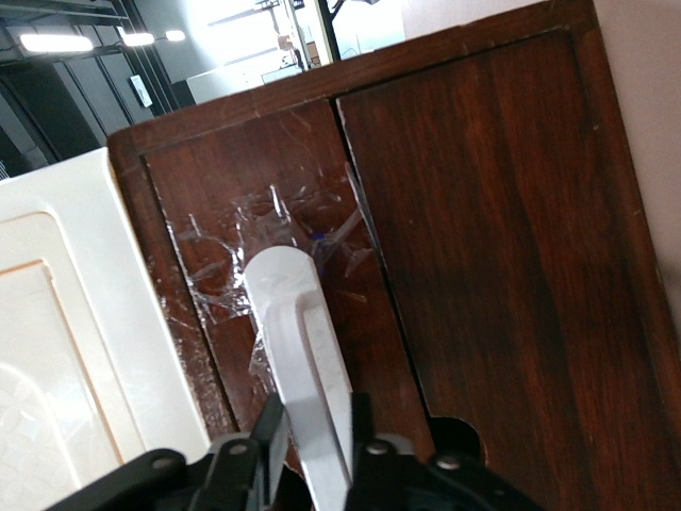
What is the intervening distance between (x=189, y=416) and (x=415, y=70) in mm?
179

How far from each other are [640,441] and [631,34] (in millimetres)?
180

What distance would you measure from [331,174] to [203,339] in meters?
0.090

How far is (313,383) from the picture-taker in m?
0.144

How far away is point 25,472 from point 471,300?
0.216 m

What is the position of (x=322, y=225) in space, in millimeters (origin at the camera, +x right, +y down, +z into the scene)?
(-9, -15, 174)

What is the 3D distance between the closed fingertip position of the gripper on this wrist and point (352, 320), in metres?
0.035

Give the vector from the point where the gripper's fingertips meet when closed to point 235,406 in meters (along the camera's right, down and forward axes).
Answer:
(-0.036, 0.012, 0.020)

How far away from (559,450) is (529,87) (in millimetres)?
165

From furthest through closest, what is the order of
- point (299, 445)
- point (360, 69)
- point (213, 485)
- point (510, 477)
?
point (510, 477) → point (360, 69) → point (299, 445) → point (213, 485)

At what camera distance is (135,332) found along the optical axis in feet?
0.583

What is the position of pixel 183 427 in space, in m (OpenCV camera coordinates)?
(-0.072, 0.075, 0.185)

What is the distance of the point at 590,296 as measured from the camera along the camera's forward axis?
7.25 inches

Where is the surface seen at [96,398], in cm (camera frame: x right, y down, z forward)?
(-11.0, 6.1, 18.2)

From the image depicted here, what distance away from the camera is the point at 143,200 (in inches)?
6.71

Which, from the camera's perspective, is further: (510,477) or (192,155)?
(510,477)

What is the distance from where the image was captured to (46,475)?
0.187 m

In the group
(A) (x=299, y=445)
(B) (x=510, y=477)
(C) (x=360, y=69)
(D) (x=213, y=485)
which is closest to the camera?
(D) (x=213, y=485)

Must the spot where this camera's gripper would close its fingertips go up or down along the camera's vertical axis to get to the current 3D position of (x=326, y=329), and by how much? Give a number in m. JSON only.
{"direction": "up", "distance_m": 0.026}

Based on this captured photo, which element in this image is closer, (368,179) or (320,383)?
(320,383)

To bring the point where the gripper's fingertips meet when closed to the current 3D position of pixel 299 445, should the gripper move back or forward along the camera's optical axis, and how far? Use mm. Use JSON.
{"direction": "back", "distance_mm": 19}

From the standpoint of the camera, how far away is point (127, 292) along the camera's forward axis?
0.575 ft

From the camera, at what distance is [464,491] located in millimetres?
96

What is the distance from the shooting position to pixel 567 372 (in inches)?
7.42

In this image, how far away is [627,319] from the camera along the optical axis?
7.34 inches

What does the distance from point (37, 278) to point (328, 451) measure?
14.1cm

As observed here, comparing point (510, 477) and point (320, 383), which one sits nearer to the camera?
point (320, 383)
